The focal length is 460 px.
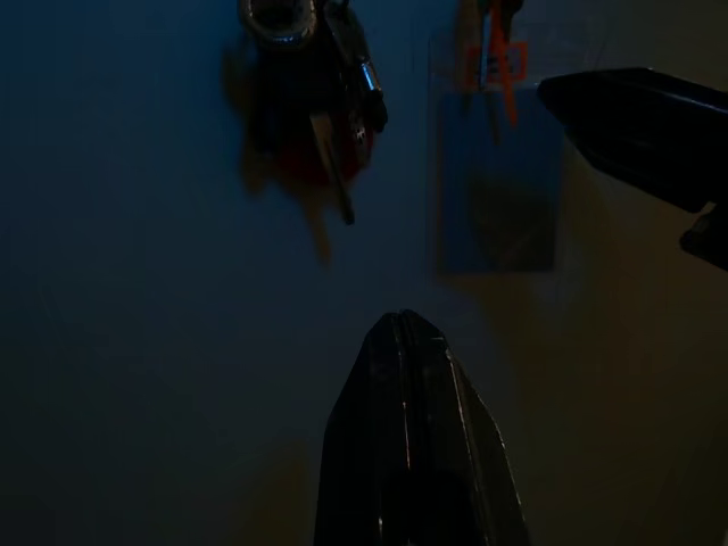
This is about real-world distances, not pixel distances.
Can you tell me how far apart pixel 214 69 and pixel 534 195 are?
5.96 inches

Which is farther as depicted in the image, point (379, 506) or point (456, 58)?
point (456, 58)

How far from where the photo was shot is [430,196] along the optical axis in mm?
197

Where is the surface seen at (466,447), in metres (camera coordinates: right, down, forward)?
(0.016, 0.027, 0.072)

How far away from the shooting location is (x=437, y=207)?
0.200 meters

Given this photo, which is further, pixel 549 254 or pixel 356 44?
pixel 549 254

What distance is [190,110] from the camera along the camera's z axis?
0.489 feet

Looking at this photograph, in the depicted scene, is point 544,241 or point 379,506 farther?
point 544,241

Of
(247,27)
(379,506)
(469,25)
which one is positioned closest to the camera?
(379,506)

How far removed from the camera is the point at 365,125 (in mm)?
161

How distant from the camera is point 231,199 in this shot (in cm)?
16.0

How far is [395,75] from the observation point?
17.9 cm

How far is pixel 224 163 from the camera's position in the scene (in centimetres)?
15.7

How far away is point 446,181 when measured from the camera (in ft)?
0.653

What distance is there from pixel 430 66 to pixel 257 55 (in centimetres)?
7.4

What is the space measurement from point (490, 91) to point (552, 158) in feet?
0.154

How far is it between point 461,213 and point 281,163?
0.282 feet

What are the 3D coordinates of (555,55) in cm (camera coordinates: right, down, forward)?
(8.8, -10.0, 20.5)

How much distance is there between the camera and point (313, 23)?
13.7cm

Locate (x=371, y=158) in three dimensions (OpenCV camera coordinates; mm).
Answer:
(3, -47, 182)

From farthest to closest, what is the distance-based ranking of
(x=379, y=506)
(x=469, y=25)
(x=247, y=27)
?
1. (x=469, y=25)
2. (x=247, y=27)
3. (x=379, y=506)

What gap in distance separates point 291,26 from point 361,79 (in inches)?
1.06

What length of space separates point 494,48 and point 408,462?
18.0cm
